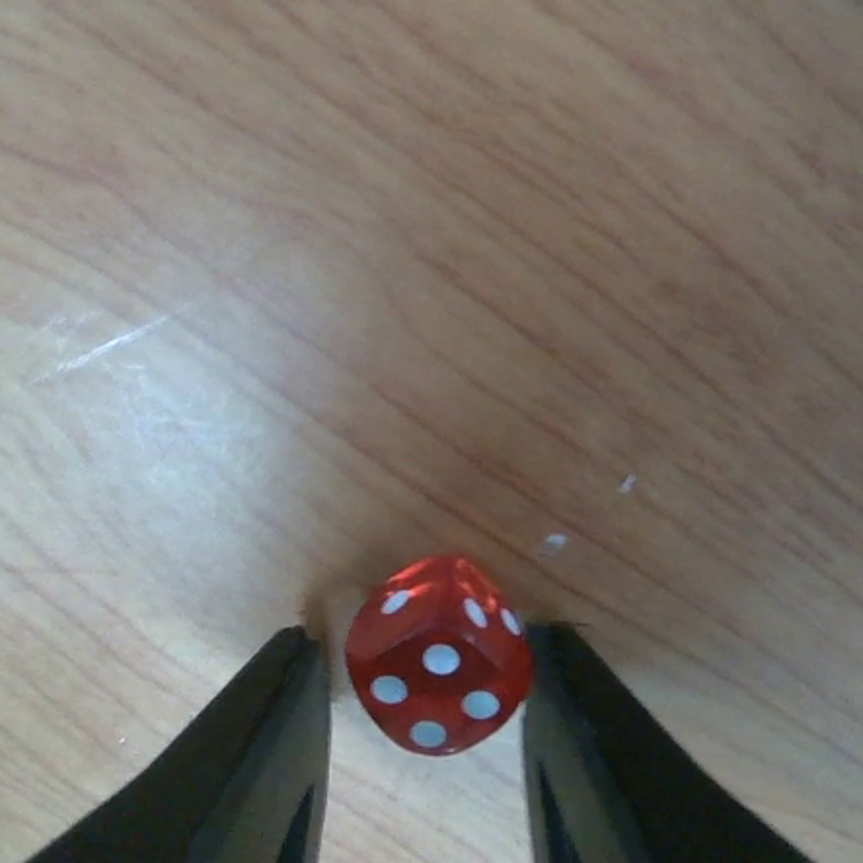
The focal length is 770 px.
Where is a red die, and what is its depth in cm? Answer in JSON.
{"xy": [439, 657], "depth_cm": 8.0}
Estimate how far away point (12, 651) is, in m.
0.103
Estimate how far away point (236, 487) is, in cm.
9.3
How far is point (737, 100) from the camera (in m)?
0.075
